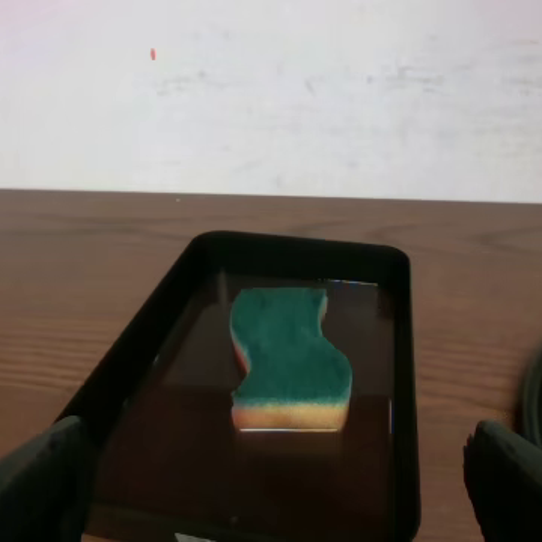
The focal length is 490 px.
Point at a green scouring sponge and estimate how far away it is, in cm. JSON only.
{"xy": [292, 396], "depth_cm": 29.2}
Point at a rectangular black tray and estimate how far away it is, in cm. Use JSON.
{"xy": [205, 481], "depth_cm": 27.2}
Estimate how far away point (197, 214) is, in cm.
57.5
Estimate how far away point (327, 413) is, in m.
0.291
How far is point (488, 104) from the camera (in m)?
0.532
